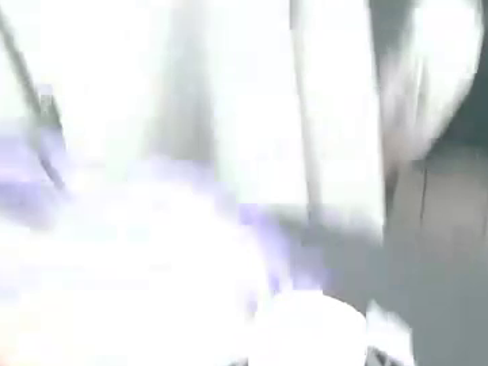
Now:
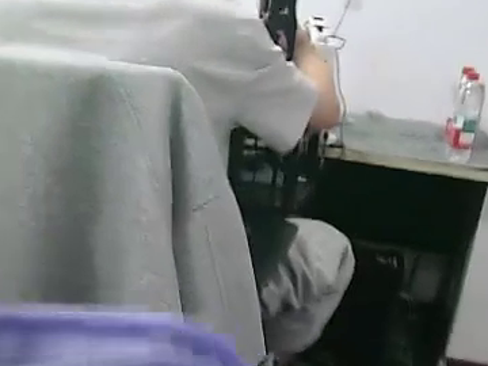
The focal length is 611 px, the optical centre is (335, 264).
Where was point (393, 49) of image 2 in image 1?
out of view
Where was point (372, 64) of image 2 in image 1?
out of view
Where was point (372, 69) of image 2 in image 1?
out of view
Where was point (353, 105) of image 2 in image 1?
out of view
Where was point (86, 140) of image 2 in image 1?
out of view
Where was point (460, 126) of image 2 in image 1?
out of view
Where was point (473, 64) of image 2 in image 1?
out of view
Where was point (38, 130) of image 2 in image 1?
out of view
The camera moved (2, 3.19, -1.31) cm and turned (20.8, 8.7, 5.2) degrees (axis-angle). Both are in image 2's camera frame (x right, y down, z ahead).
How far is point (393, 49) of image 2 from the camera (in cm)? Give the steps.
In image 1: out of view, so can't triangulate
Depth by eye ~ 160.4 cm
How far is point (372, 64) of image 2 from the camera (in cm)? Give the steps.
In image 1: out of view, so can't triangulate
Depth by eye ~ 163.0 cm
